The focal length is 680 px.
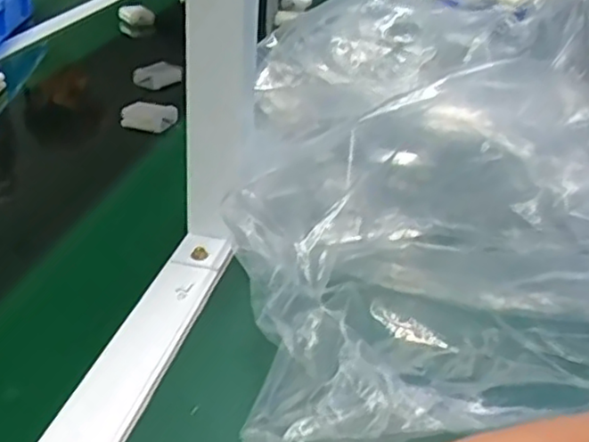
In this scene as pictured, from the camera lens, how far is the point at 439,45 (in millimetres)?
710

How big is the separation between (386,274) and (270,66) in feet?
0.84

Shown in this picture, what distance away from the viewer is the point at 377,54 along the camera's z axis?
25.01 inches

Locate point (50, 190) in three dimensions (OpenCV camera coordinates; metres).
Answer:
(-0.654, -0.083, 1.769)

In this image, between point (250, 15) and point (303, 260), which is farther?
point (250, 15)

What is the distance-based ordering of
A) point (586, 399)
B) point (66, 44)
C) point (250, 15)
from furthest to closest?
point (66, 44) > point (250, 15) > point (586, 399)

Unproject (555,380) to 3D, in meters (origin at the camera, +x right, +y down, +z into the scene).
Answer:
(0.148, 0.091, 0.418)

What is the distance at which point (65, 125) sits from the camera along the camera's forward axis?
178.2cm

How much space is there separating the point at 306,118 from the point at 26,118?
1336 millimetres

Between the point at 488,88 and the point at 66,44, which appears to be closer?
the point at 488,88

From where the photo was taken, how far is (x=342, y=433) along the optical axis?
1.155 ft

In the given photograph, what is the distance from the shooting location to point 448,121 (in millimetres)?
535

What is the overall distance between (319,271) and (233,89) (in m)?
0.16

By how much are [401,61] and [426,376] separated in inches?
13.13

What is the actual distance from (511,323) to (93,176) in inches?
60.46

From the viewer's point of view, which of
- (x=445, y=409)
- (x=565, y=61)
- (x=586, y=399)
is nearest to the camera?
(x=445, y=409)

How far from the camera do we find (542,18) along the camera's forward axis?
0.73m

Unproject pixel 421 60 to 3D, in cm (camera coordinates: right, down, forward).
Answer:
(11.4, -14.7, 64.4)

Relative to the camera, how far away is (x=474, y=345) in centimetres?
44.3

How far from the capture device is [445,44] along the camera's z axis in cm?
70.5

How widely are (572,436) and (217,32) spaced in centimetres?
30.4

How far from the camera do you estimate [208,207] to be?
0.51 m

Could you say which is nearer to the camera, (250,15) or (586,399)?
(586,399)
